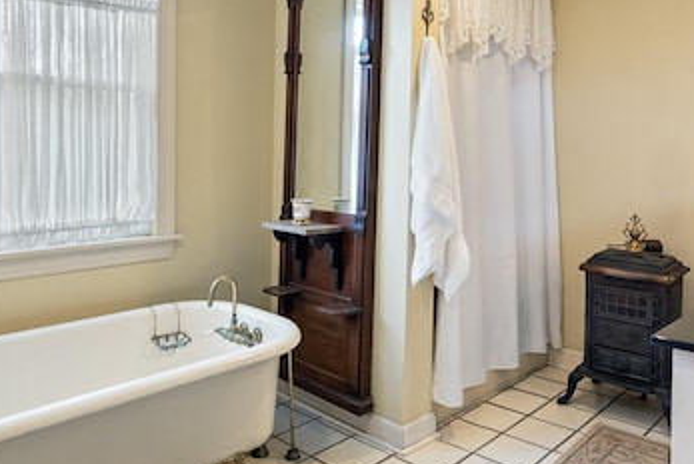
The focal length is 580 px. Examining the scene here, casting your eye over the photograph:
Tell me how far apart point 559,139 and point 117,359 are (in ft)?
9.11

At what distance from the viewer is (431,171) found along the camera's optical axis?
257 centimetres

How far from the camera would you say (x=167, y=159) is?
116 inches

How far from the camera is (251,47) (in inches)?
127

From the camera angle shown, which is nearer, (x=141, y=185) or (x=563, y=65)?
(x=141, y=185)

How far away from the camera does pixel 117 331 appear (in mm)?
2717

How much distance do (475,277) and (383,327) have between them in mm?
583

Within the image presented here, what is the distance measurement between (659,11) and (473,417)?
247cm

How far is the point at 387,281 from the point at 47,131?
1681 mm

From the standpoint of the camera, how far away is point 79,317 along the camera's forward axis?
281cm

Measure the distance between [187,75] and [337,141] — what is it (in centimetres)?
86

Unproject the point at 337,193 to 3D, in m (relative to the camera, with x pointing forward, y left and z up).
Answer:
(2.98, 0.05, 0.21)

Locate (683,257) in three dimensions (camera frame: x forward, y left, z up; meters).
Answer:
(3.17, -1.86, -0.13)

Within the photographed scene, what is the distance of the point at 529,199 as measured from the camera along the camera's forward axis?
11.3ft

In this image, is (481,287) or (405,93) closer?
(405,93)

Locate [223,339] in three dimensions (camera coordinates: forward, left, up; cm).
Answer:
(282, 58, -49)

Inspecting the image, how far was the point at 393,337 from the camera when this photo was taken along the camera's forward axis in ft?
9.12

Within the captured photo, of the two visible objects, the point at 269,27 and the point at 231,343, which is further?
the point at 269,27

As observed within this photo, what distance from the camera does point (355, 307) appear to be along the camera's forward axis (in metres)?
2.86

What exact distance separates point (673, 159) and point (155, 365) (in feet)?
9.55

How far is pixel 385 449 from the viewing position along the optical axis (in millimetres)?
2805
